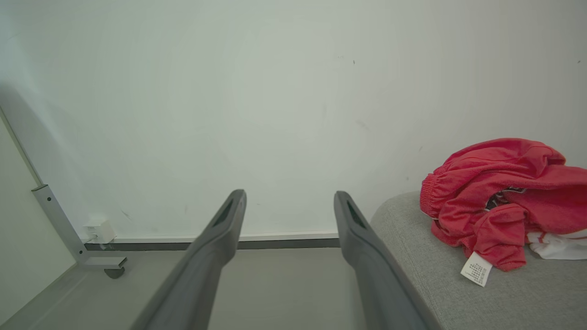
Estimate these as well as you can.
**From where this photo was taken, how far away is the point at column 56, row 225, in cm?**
72.4 centimetres

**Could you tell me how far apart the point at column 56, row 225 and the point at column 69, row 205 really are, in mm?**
212 millimetres

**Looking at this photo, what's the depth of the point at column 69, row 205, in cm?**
89.1 centimetres

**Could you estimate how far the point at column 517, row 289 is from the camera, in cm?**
21.9 centimetres

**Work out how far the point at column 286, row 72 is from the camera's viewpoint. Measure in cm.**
59.0 centimetres

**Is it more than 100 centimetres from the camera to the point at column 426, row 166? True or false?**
False

